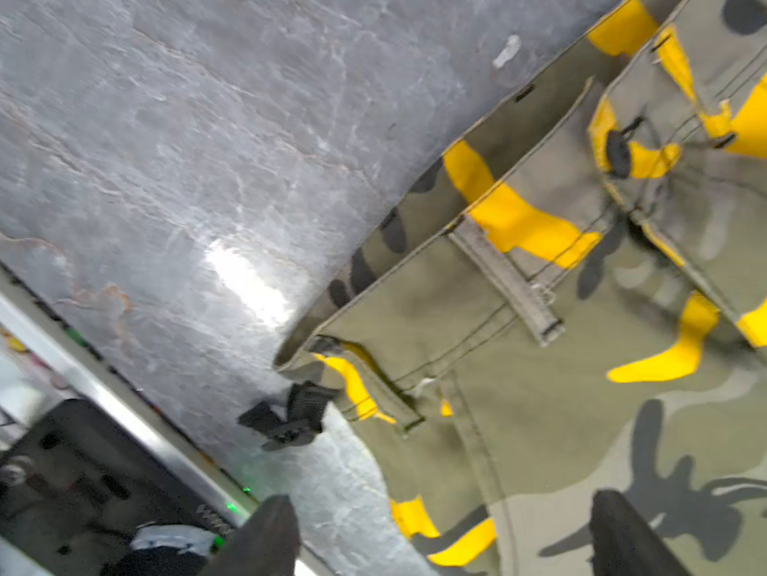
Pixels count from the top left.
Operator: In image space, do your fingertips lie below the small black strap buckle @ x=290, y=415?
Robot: Yes.
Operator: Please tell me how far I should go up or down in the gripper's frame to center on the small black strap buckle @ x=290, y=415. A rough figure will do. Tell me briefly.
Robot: Move the gripper 7 cm down.
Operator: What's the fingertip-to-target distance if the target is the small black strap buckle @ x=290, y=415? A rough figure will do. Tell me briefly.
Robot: Estimated at 14 cm.
